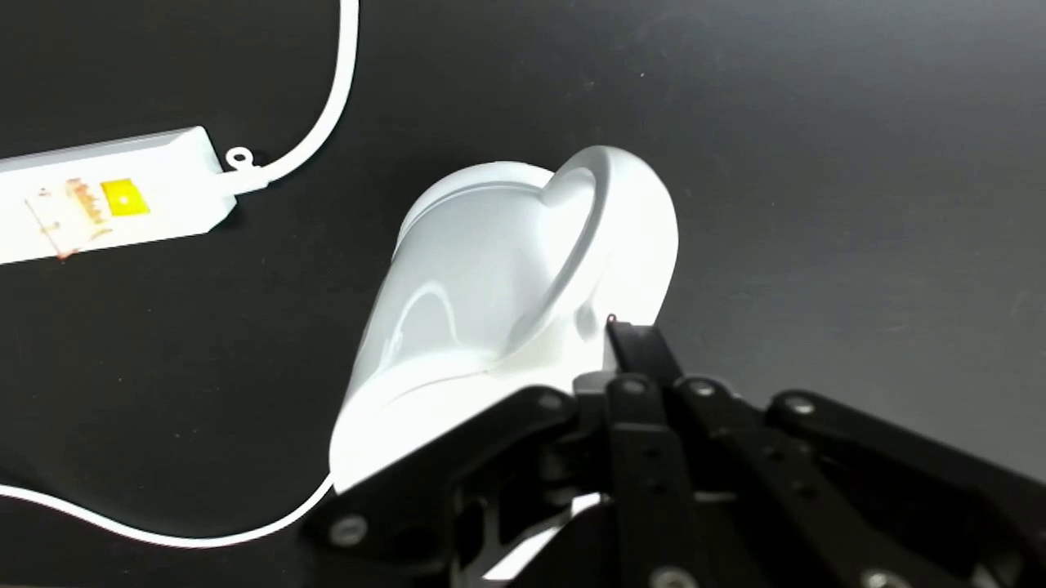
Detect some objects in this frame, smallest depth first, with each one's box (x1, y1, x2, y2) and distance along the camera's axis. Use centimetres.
white mug: [329, 146, 678, 492], 23.4 cm
white power strip: [0, 127, 236, 264], 31.8 cm
thin white cable: [0, 0, 359, 549], 33.1 cm

